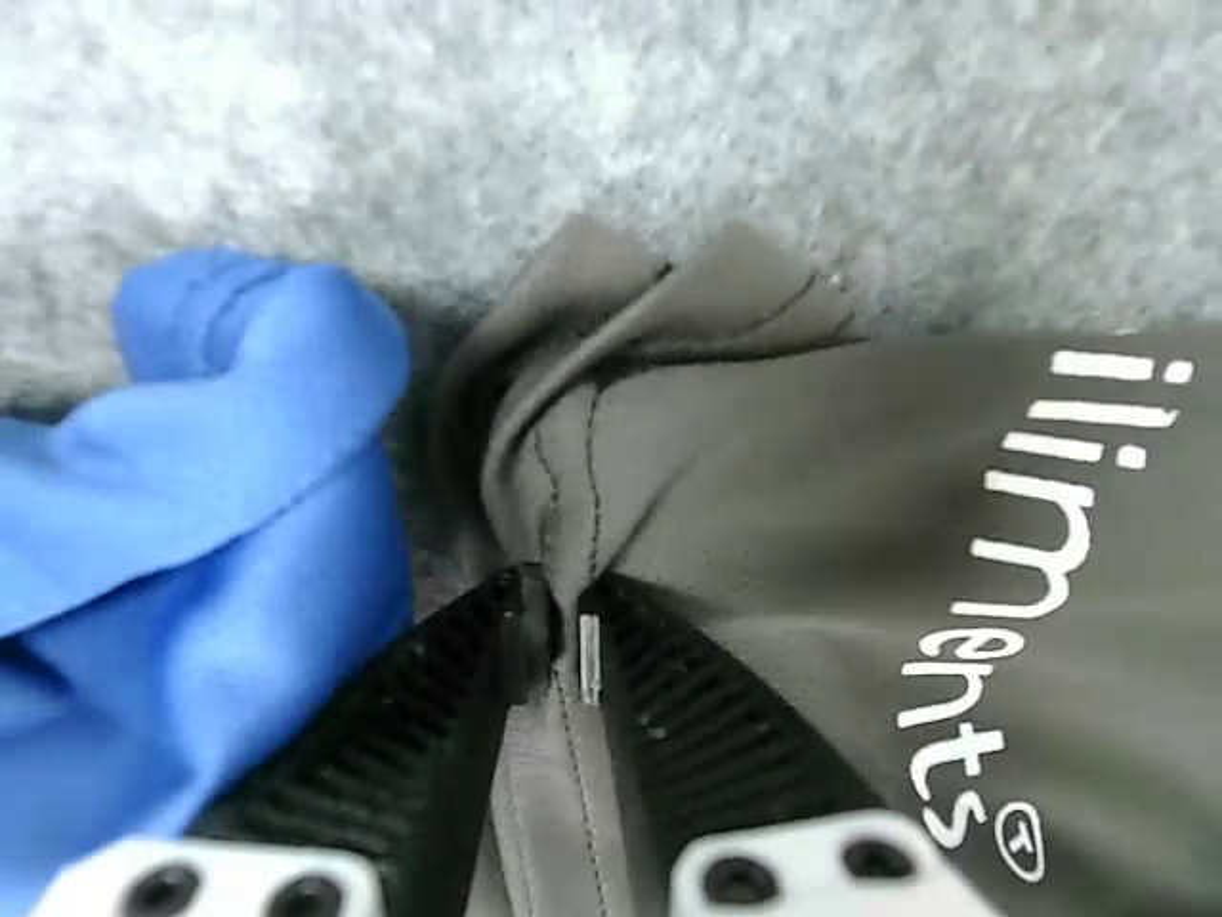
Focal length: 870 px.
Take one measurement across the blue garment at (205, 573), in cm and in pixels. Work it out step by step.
True size: about 5.6 cm
Edges: (205, 253), (205, 801)
Apparent size = 801 - 253 = 548 px
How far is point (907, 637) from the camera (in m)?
0.12
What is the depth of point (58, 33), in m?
0.09
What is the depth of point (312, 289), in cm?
8.3
